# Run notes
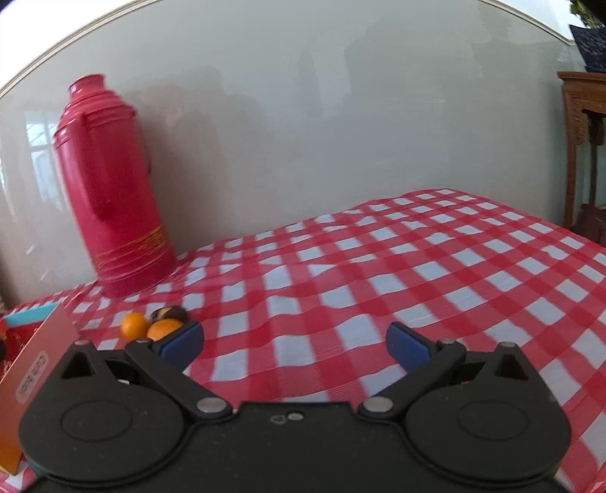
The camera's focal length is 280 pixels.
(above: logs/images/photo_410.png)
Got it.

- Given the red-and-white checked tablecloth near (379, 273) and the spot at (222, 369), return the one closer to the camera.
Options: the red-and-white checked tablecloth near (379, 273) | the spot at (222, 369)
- the spot at (222, 369)
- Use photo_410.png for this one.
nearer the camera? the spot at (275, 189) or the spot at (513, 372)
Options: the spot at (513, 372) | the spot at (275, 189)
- the spot at (513, 372)
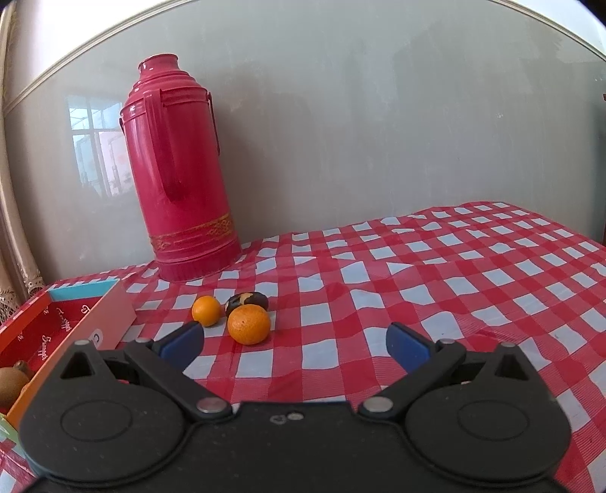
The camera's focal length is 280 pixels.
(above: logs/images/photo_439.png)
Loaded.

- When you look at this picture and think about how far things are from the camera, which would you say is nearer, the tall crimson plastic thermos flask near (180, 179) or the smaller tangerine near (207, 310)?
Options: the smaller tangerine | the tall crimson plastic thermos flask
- the smaller tangerine
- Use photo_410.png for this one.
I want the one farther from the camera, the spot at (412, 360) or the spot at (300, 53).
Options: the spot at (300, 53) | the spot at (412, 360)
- the spot at (300, 53)
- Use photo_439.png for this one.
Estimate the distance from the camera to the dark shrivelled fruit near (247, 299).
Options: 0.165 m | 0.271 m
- 0.271 m
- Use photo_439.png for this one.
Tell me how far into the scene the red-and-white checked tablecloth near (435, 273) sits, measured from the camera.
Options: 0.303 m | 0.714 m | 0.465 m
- 0.303 m
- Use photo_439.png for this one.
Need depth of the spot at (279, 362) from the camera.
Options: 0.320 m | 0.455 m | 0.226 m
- 0.226 m
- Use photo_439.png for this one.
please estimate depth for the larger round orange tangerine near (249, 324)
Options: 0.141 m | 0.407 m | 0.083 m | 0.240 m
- 0.240 m
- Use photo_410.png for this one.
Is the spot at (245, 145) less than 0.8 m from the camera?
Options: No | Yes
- Yes
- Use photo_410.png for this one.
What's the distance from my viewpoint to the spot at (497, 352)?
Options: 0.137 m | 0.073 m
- 0.073 m
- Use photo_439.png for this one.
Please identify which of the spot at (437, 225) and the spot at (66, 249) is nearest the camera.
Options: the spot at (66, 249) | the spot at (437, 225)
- the spot at (437, 225)
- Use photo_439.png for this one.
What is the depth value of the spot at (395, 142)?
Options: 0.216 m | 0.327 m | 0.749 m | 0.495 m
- 0.495 m
